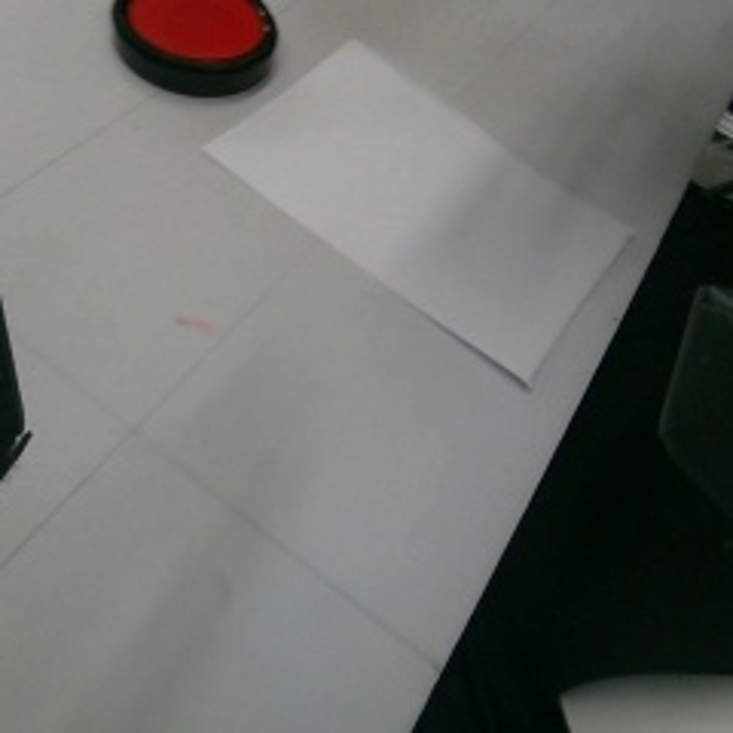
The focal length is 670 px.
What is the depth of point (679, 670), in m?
0.20
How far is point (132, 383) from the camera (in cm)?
20.0
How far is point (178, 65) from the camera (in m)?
0.26
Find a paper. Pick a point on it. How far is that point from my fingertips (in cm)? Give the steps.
Where the fingertips would meet: pixel (325, 338), depth ~ 10.8 cm
Paper: pixel (364, 160), depth ~ 27.0 cm
Ahead = object depth - fingertip depth = 27.0 - 10.8 = 16.2 cm
Right of the fingertips ~ 2.3 cm
Down from the fingertips ~ -7.9 cm
Total distance = sqrt(ahead**2 + right**2 + down**2) = sqrt(16.2**2 + 2.3**2 + (-7.9)**2) = 18.2 cm
